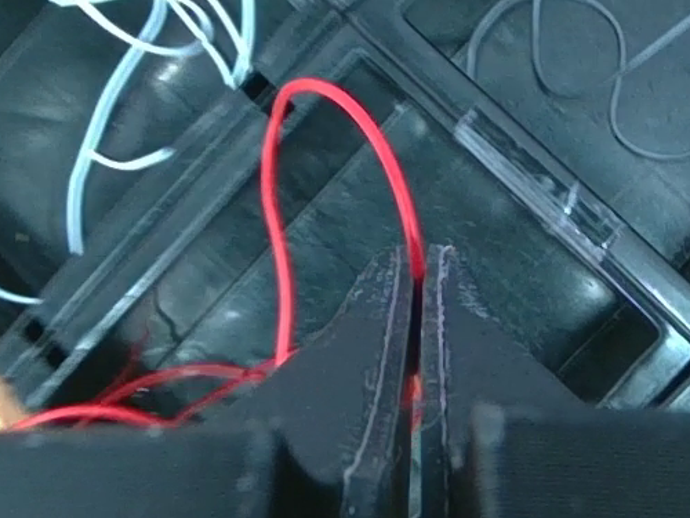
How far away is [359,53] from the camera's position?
220mm

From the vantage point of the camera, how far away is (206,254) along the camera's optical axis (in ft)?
0.924

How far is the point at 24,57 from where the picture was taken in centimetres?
32.7

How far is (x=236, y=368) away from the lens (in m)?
0.309

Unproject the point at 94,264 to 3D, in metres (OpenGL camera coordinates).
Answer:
(-0.065, -0.001, -0.240)

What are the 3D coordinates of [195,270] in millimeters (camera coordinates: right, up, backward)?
(-46, -3, -282)

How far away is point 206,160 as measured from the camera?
232 millimetres

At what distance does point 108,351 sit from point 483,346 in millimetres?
174

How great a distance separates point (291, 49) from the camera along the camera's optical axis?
8.84 inches

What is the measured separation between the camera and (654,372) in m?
0.208

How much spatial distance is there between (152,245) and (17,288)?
0.110 m

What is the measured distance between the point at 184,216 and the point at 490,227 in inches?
4.21

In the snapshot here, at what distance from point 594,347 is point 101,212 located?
17.6 centimetres

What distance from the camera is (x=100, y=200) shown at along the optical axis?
32.3 centimetres

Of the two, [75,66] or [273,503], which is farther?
[75,66]

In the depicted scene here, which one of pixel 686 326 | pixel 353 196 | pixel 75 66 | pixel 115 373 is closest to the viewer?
pixel 686 326

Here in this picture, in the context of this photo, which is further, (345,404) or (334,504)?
(345,404)
